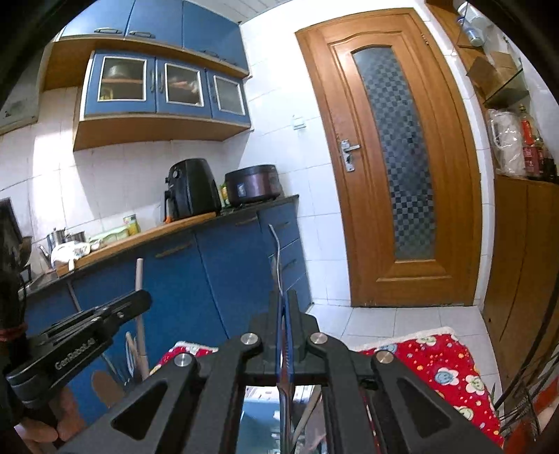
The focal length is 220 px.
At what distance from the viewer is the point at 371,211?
1.119 meters

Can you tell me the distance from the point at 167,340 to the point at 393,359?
0.718m

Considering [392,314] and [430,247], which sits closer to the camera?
[430,247]

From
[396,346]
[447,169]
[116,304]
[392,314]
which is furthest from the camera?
[392,314]

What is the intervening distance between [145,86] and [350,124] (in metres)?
1.085

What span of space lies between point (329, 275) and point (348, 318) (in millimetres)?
320

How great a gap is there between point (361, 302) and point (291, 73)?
5.212ft

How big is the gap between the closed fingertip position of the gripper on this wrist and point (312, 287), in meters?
1.418

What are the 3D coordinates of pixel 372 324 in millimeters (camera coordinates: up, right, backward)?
(-493, 551, -1133)

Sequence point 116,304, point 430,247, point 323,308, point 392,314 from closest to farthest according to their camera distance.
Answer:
1. point 116,304
2. point 430,247
3. point 392,314
4. point 323,308

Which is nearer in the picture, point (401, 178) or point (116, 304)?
point (116, 304)

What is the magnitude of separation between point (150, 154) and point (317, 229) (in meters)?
1.130

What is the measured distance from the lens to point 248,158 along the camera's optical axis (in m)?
1.430

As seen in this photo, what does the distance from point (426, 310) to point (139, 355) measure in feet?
4.701

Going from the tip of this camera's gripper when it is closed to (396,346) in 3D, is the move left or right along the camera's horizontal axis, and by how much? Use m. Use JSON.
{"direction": "right", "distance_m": 0.184}

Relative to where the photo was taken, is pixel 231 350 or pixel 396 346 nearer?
pixel 231 350

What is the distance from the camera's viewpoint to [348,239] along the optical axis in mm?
1235

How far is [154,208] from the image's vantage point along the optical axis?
3.406ft

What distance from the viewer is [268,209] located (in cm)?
110.7

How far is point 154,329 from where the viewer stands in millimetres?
550

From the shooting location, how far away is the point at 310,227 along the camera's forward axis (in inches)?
53.83

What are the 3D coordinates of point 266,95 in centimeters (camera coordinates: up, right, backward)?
(100.1, -9.6, -120.3)

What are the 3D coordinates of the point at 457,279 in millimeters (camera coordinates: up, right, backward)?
(-218, 1055, -942)

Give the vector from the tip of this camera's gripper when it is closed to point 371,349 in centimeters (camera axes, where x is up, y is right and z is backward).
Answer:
(-13.6, 14.7, -16.3)

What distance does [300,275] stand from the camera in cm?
138.6

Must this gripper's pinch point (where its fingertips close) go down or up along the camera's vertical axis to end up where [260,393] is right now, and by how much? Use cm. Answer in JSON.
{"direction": "down", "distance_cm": 18.9}

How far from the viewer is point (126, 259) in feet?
1.619
